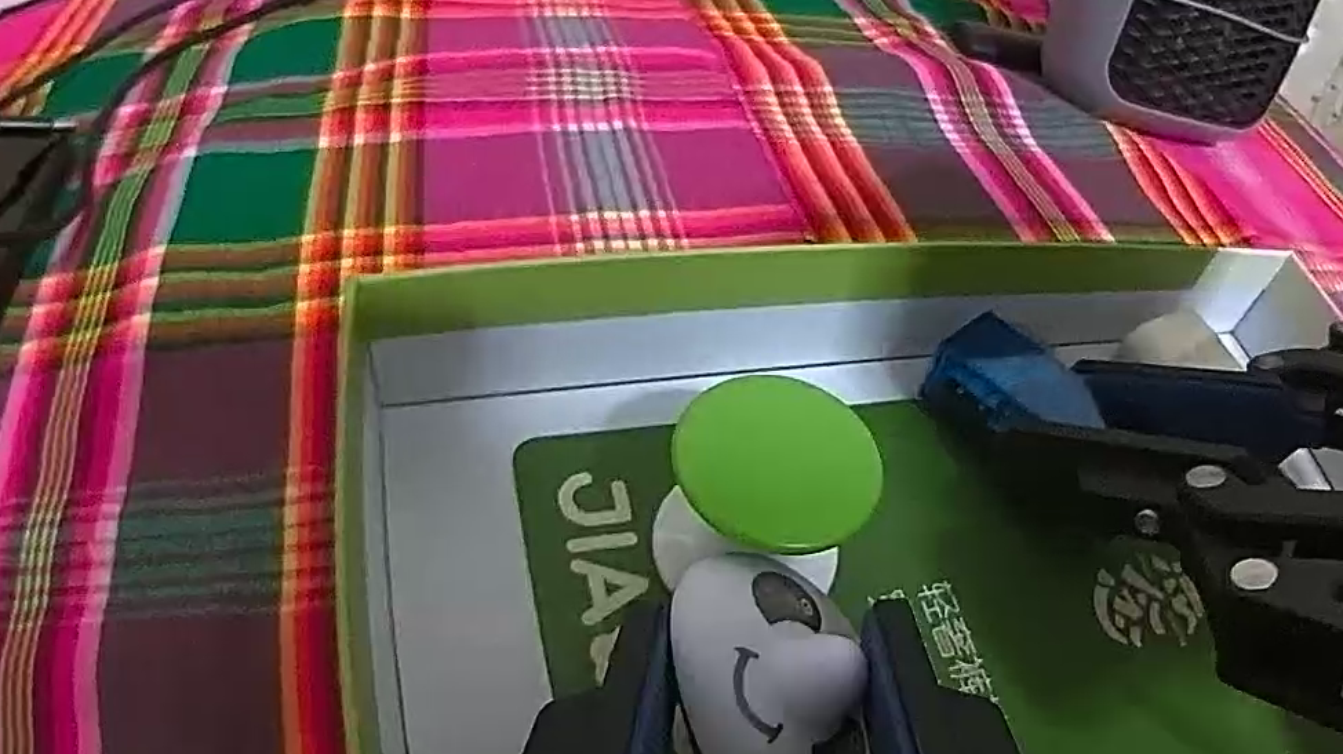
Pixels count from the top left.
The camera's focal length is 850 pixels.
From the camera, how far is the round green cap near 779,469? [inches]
Maybe 5.1 in.
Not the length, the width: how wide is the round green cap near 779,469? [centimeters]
About 3.3 cm.
